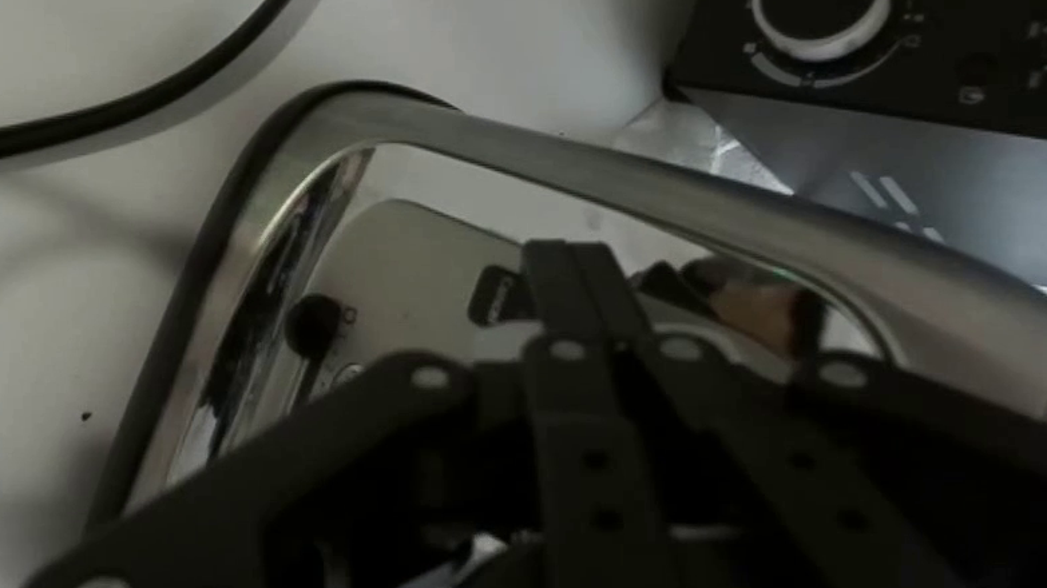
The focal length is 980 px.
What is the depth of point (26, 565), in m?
0.229
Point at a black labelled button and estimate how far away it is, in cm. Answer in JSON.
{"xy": [495, 293], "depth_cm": 18.7}
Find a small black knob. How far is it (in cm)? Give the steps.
Pixel: (310, 326)
Opposite edges: (295, 352), (327, 297)
Apparent size = sqrt((327 - 295)^2 + (352 - 297)^2) = 64 px
Actual size ≈ 1.3 cm
Depth = focal length * actual size / apparent size = 980 * 1.3 / 64 = 19.9 cm
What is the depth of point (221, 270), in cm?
21.2
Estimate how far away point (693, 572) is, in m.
0.090
